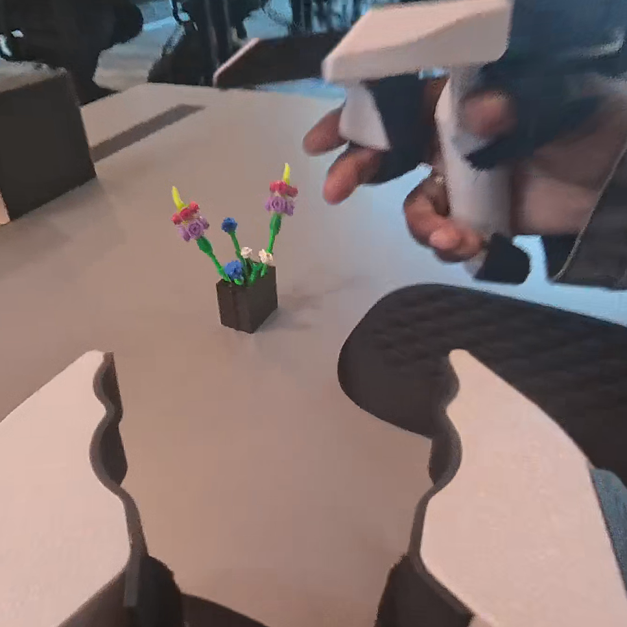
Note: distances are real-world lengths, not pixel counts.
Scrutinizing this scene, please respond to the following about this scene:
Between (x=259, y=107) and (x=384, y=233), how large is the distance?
41.9 centimetres

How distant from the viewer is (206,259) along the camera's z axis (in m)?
0.43

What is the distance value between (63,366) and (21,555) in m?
0.28

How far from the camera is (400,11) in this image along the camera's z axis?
0.529ft

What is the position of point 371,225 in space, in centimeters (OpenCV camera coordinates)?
(4.7, -7.3, 47.5)

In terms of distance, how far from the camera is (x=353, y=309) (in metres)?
0.37

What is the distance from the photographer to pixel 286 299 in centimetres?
38.0

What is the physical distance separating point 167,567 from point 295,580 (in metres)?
0.06

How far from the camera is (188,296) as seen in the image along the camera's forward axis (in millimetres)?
383

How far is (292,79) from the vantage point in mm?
222

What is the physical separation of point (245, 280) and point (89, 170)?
12.95 inches

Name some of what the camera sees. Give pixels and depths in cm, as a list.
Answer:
- lego flowers (246, 265): 34.4 cm

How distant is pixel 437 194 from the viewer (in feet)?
0.86

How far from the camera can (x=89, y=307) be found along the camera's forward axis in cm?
37.1

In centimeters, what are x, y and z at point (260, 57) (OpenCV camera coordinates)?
(-2.2, -9.5, 21.5)
